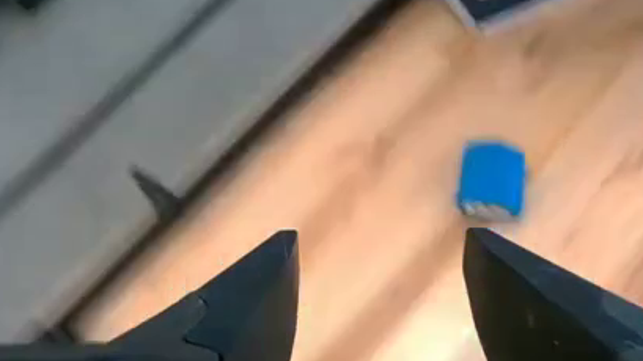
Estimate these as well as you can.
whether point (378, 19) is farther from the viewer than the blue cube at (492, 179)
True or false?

true

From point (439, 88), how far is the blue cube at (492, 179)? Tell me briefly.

I'd say 5.2 in.

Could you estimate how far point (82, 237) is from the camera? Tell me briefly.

That's 67.7 in.

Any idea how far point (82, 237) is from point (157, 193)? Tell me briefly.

It's about 54.3 in.

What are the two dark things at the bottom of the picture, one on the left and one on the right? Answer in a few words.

your gripper's fingers

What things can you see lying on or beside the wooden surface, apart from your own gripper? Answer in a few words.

blue block, grey slatted structure, dark object

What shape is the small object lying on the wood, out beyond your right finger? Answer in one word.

cube

